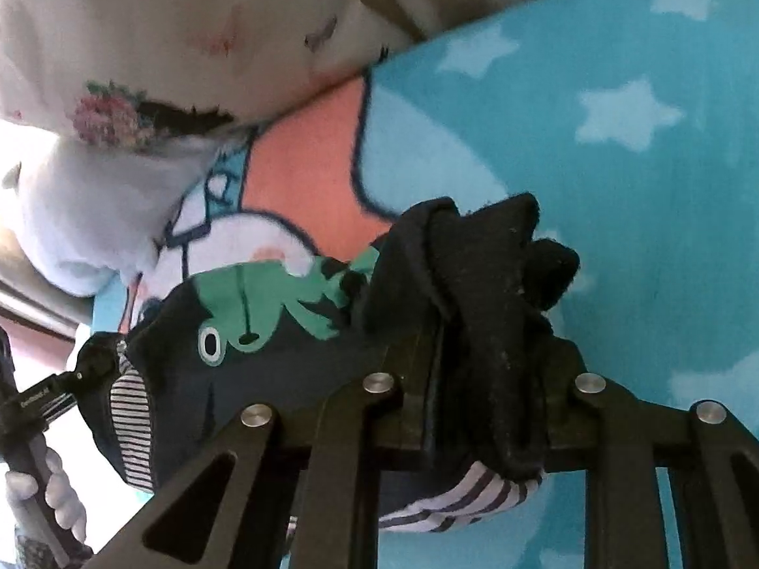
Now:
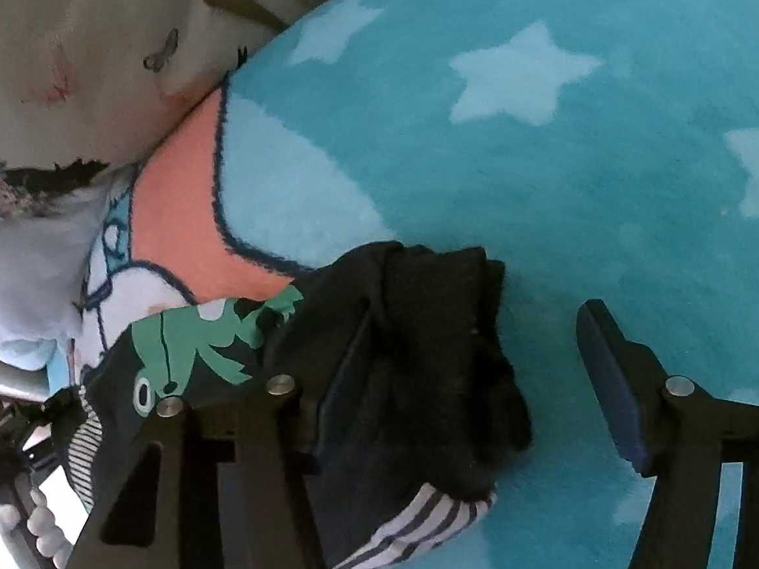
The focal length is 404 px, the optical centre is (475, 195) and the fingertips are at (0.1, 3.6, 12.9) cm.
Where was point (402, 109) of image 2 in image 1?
[535, 126]
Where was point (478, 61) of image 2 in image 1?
[597, 99]
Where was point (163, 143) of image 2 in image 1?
[292, 113]
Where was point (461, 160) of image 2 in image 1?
[579, 170]
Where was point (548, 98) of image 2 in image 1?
[645, 135]
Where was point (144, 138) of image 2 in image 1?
[278, 104]
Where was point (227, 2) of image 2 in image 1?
[379, 7]
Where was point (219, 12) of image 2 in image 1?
[372, 12]
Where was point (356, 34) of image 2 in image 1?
[498, 59]
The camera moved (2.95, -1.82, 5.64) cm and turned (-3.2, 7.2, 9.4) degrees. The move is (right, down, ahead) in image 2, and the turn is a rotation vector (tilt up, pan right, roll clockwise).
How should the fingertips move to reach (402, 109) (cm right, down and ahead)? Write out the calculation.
Same point in image 1: (535, 126)
Lens distortion: small
Without the rotation = (535, 126) rotated by (3.2, -7.2, -9.4) degrees = (470, 99)
Shift in x = 470 - 402 = 68 px
Pixels from centre = 470 - 475 = -5 px
Depth = (focal length × move right - pixels from centre × move ahead) / shift = (404 × 2.95 - (-5) × 5.64) / 68 = (1191.8 - (-28.2)) / 68 = 1220 / 68 = 17.9 cm
Right of the camera = (x - centre x) × depth / focal length = (402 - 475) × 17.9 / 404 = -3.2 cm
Down from the camera = (y - centre y) × depth / focal length = (109 - 195) × 17.9 / 404 = -3.8 cm
From the fingertips = (right, down, depth) - fingertips = (-3.2, -3.8, 17.9) - (0.1, 3.6, 12.9) = (-3.3, -7.4, 5.0) cm
Would closing now pinch that exact spot? no
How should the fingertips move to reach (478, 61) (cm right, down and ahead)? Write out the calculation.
Same point in image 1: (597, 99)
Lens distortion: too large to triangulate
Estimated depth ≈ 16.5 cm
Right of the camera ≈ 0.1 cm
Down from the camera ≈ -5.7 cm
From the fingertips = (right, down, depth) - fingertips = (0.1, -5.7, 16.5) - (0.1, 3.6, 12.9) = (0.0, -9.3, 3.6) cm
Would closing now pinch that exact spot? no
